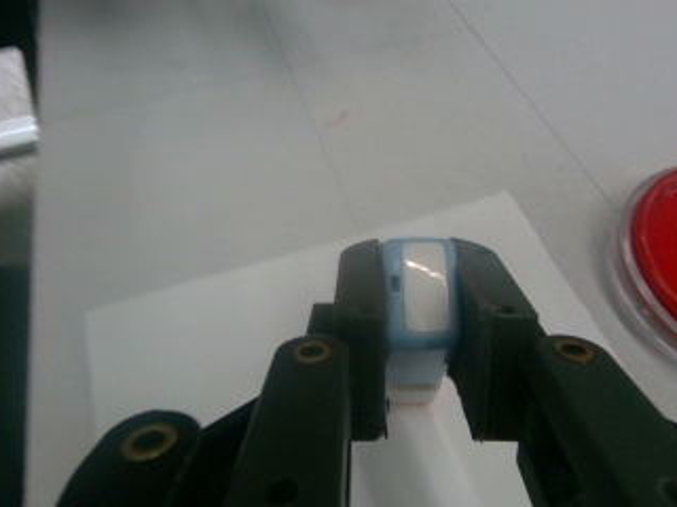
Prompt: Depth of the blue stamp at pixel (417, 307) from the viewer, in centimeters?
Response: about 8.7 cm

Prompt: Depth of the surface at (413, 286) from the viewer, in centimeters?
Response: about 8.9 cm

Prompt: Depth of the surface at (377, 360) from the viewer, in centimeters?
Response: about 7.6 cm

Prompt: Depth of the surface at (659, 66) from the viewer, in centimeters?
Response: about 20.1 cm

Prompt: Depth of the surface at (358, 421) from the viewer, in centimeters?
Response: about 7.8 cm

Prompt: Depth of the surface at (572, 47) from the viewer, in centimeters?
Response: about 21.1 cm

